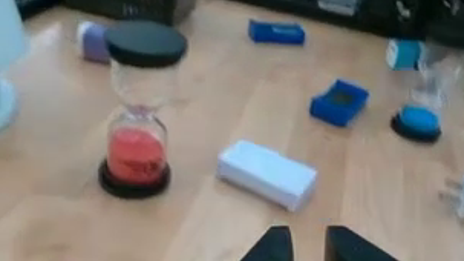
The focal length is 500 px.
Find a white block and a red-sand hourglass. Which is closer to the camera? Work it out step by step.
White block: at (256, 168), depth ≈ 33.0 cm
Red-sand hourglass: at (147, 45), depth ≈ 26.3 cm
Comparison: 26.3 < 33.0
Answer: red-sand hourglass
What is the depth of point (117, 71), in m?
0.269
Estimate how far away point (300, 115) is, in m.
0.439
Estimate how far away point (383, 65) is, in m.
0.578
